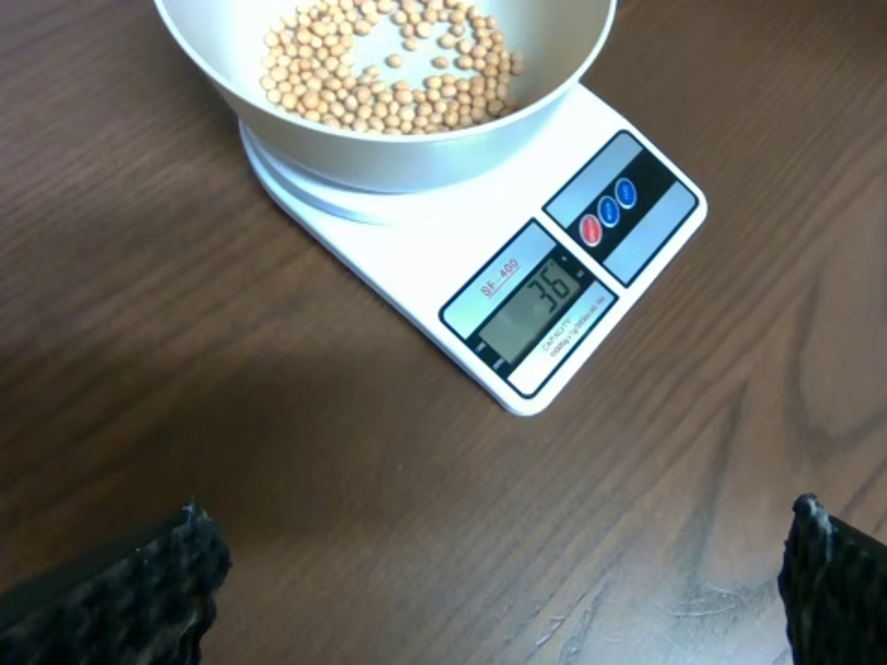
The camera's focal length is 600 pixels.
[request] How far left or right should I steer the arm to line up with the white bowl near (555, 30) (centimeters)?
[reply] 2 cm to the right
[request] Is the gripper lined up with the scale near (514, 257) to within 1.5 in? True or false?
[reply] True
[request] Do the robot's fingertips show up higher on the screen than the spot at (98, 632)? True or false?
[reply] True
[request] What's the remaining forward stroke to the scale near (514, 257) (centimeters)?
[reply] 19 cm
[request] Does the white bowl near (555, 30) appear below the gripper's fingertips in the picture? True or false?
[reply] False
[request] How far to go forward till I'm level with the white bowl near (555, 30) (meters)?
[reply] 0.22 m
